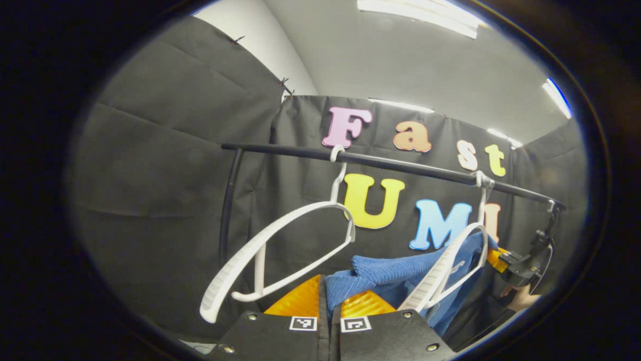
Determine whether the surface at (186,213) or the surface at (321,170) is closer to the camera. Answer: surface at (186,213)
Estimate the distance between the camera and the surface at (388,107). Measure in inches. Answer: 38.4
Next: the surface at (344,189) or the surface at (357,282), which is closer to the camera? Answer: surface at (357,282)
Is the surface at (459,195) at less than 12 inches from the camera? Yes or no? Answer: No
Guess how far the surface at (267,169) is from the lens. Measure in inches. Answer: 37.0
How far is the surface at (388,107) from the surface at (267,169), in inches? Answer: 34.8
